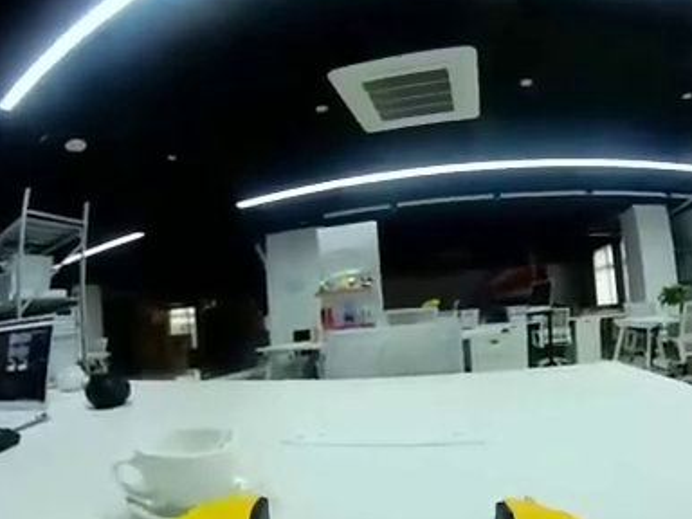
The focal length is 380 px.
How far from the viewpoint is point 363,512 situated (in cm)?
28.1

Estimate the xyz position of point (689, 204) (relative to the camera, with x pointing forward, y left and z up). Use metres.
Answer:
(4.177, -5.335, 1.196)

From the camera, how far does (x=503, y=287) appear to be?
4.913 m

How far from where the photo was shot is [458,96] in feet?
8.174

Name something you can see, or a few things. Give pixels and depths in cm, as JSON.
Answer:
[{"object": "cup", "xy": [175, 467], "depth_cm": 25.8}]

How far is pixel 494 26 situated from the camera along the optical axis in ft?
6.222

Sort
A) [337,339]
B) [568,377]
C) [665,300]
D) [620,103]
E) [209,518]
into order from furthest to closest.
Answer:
[665,300] → [620,103] → [337,339] → [568,377] → [209,518]

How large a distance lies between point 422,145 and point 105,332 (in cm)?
503.9

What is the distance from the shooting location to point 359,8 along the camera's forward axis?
72.60 inches

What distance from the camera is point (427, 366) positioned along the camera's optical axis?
110.9 centimetres

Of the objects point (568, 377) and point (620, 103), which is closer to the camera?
point (568, 377)

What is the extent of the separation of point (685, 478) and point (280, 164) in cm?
390.4

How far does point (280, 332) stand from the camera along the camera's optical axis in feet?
18.350

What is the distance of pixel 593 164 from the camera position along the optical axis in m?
3.494

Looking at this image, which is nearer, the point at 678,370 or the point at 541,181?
the point at 678,370

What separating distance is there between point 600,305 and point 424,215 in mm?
2954

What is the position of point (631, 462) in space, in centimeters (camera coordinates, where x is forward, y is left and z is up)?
(27.0, -29.7, -19.9)

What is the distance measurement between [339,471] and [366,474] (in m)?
0.035
